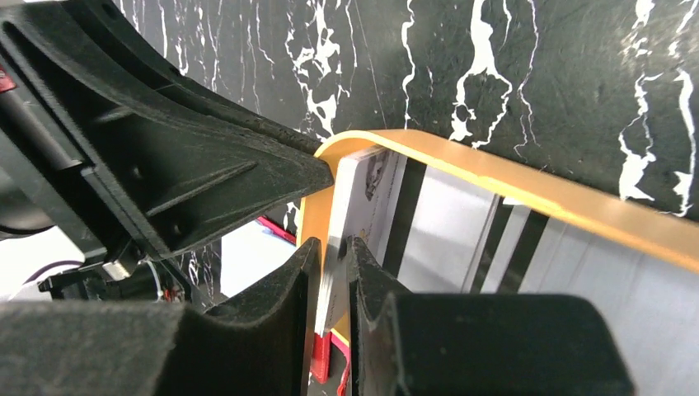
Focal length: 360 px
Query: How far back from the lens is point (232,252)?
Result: ~32.5cm
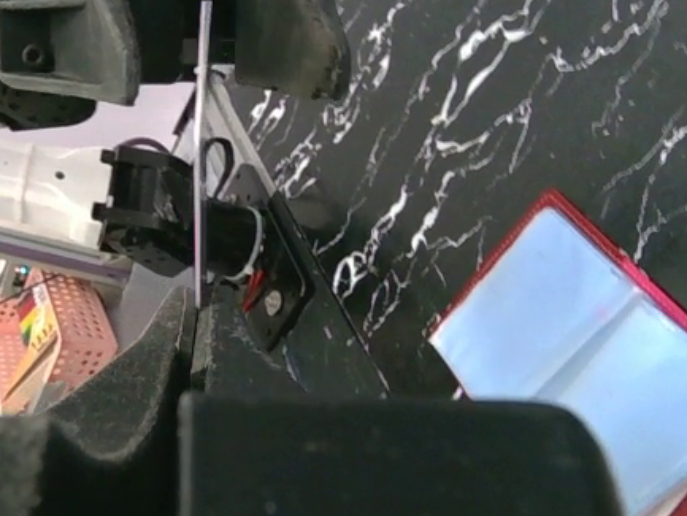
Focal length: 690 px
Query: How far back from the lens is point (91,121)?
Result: ~78.6cm
